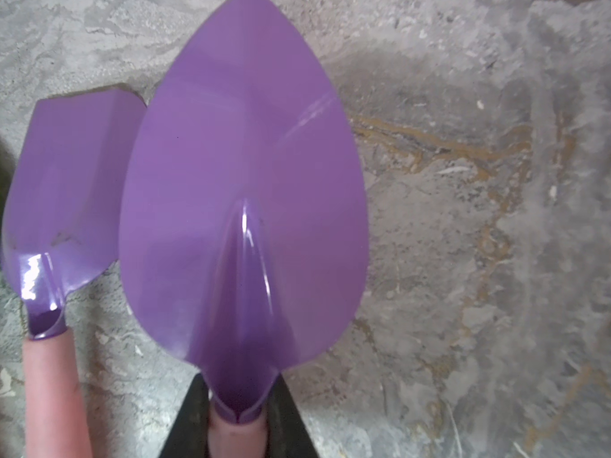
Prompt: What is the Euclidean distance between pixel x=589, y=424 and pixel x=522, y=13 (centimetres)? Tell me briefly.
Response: Straight line: 13.6 cm.

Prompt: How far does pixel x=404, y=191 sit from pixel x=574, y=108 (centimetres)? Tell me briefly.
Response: Estimated: 6.1 cm.

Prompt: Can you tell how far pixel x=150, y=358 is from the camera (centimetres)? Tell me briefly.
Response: 12.5 cm, roughly.

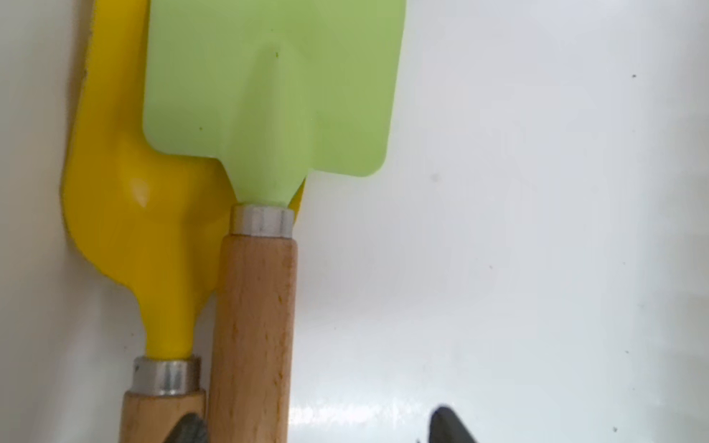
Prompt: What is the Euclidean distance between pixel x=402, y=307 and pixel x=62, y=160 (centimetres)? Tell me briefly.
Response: Straight line: 11.2 cm.

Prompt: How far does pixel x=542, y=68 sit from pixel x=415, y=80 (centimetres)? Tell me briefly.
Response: Estimated: 5.1 cm.

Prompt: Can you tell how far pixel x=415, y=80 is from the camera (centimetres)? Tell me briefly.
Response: 16.2 cm, roughly.

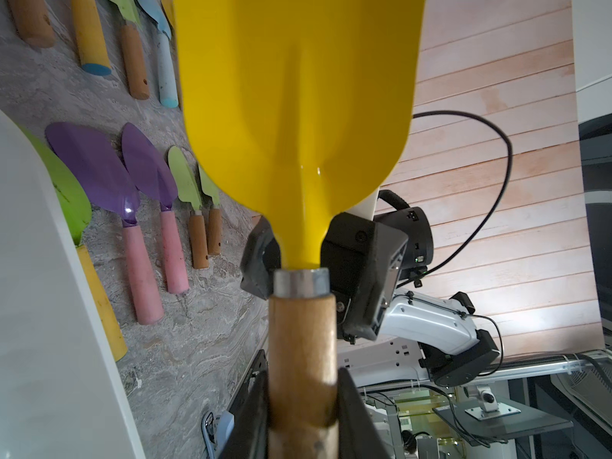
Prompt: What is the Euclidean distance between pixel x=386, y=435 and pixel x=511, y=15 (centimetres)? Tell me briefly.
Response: Straight line: 116.2 cm.

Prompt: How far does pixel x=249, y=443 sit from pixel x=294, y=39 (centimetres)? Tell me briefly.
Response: Estimated: 9.3 cm.

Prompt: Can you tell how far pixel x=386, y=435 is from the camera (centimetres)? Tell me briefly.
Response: 81.4 cm, roughly.

